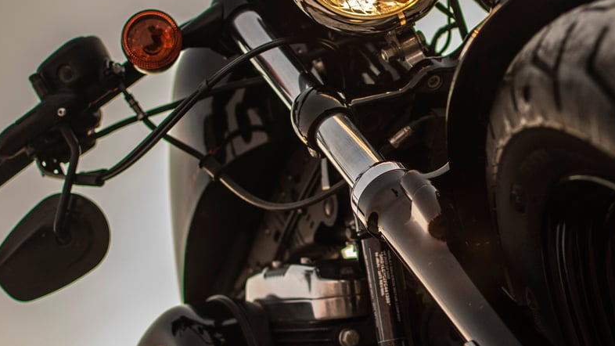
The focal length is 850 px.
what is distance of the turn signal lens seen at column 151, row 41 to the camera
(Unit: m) 0.925 meters
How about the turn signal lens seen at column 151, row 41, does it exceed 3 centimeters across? Yep
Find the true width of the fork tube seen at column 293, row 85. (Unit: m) 0.037 meters
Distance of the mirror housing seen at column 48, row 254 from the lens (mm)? 948 millimeters
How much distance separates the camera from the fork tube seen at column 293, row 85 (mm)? 852 millimeters
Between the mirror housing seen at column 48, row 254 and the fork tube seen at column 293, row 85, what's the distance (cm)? 35.4 centimeters
